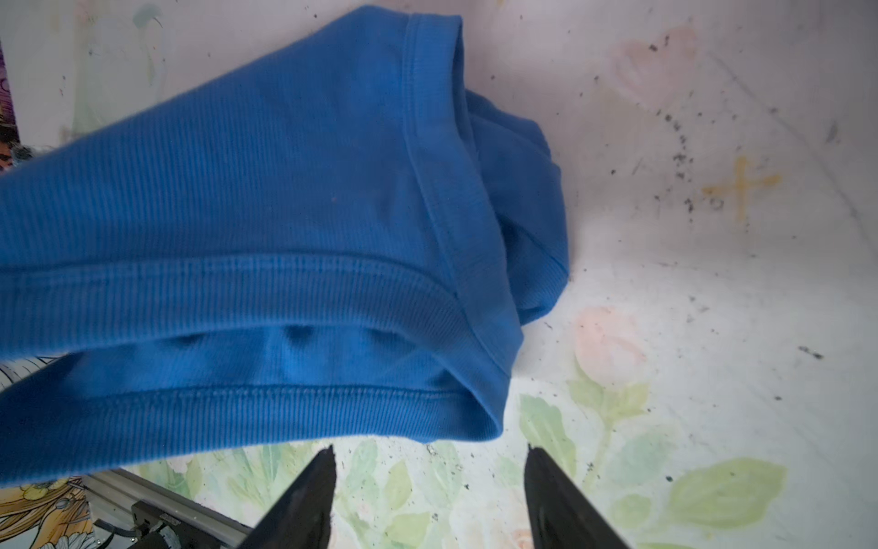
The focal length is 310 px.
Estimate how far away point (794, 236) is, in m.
0.133
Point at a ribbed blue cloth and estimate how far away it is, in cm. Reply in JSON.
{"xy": [285, 258], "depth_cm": 10.3}
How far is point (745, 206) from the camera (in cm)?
13.8
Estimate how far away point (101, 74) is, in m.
0.353
